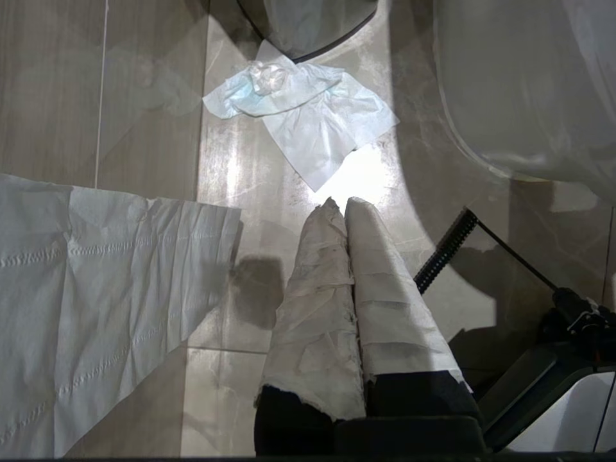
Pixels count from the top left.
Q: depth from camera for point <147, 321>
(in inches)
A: Estimated at 9.3 inches.
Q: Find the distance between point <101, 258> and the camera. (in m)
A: It's 0.176 metres away.
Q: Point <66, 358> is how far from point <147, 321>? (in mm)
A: ~78 millimetres
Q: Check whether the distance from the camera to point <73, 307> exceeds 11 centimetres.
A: yes
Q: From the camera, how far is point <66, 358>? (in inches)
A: 6.2 inches from the camera.
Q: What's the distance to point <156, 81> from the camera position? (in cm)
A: It's roughly 47.6 centimetres from the lens.
